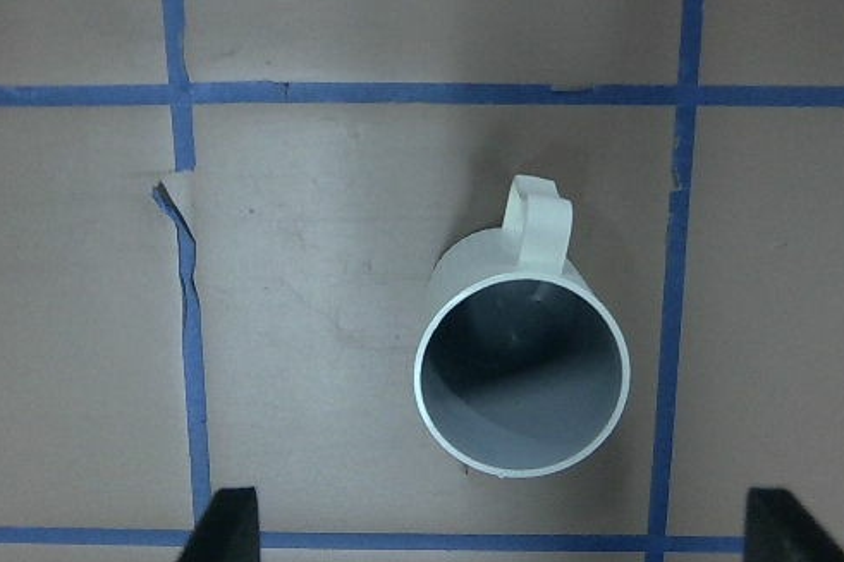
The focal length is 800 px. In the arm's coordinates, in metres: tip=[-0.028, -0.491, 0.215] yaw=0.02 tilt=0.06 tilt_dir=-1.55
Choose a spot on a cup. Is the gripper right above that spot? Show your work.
Cup: pixel (523, 372)
Going straight down, the gripper lands at: (462, 256)
Offset right in the picture ≈ 0.029 m
Offset up in the picture ≈ -0.056 m
Picture right, in the arm's axes = (cos(yaw), sin(yaw)) = (cos(0.02), sin(0.02)) = (1.000, 0.020)
Picture up, in the arm's axes = (-sin(yaw), cos(yaw)) = (-0.020, 1.000)
Move = offset right × picture right + offset up × picture up = 0.029 × (1.000, 0.020) + (-0.056) × (-0.020, 1.000) = (0.030, -0.055) m
New position = tip + move = (-0.028, -0.491) + (0.030, -0.055) = (0.002, -0.546) m
Length of the move = √(0.030² + (-0.055)²) = 0.063 m
Lined up (within 0.02 m)? 0.063 ≥ 0.02, so no
